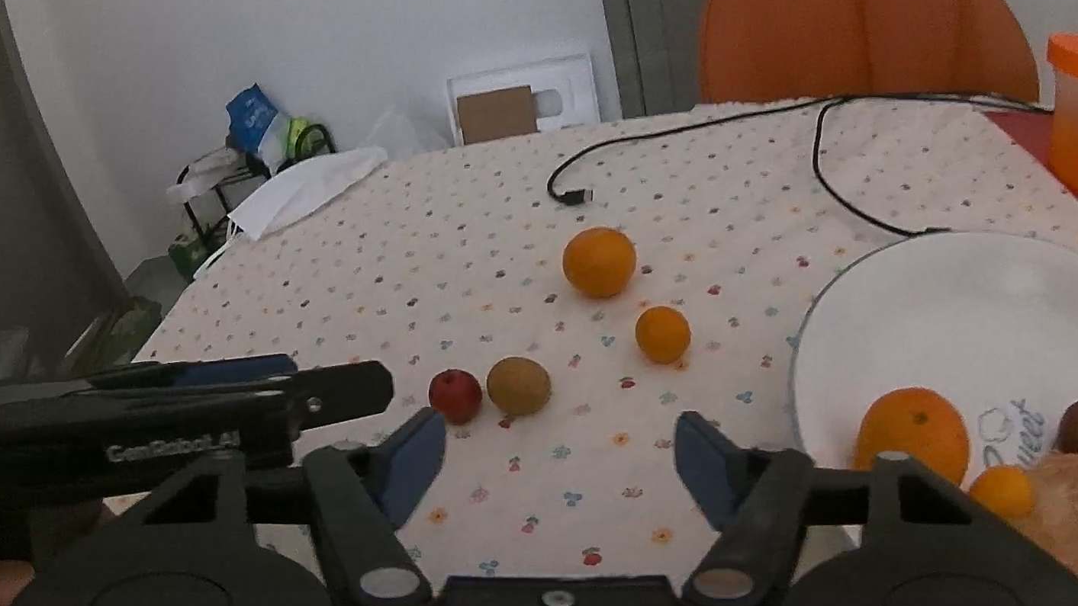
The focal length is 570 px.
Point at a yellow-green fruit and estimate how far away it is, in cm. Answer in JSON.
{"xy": [519, 384], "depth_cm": 23.8}
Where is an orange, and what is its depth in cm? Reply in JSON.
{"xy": [917, 421], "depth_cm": 15.0}
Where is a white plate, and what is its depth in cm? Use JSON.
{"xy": [1019, 328], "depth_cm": 19.8}
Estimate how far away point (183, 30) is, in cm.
162.0
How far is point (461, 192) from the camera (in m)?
0.460
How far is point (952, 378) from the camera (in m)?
0.196
